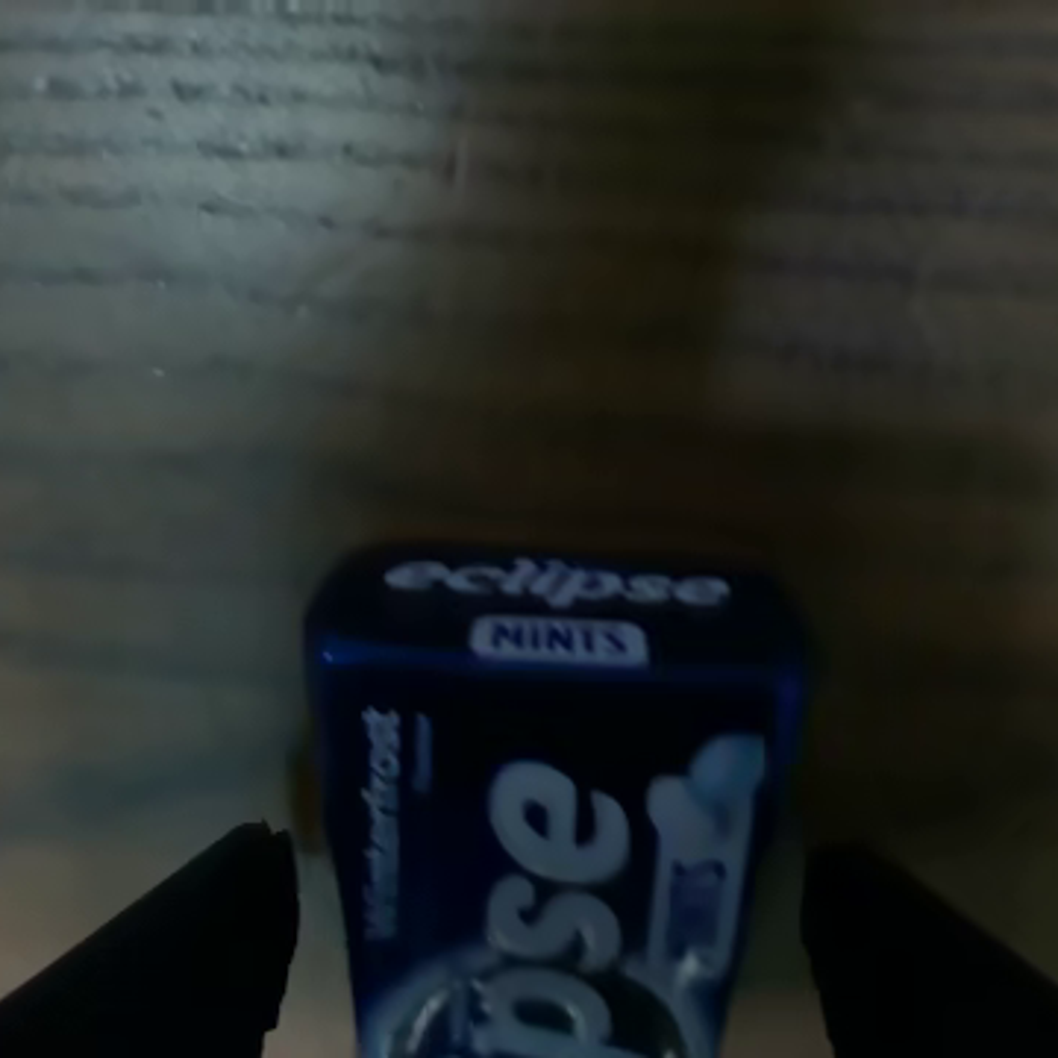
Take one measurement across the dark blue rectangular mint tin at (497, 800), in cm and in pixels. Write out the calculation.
Physical size ≈ 3.6 cm
Edges: (324, 800), (774, 800)
Size in pixels = 774 - 324 = 450 px
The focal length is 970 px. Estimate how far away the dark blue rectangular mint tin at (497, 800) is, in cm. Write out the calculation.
Depth = focal length * physical size / size in pixels = 970 * 3.6 / 450 = 7.8 cm
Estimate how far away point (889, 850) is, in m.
0.10
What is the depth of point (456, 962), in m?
0.08
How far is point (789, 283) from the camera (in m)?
0.08
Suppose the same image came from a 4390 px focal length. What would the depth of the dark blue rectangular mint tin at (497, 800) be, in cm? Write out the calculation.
Depth = focal length * physical size / size in pixels = 4390 * 3.6 / 450 = 35.1 cm
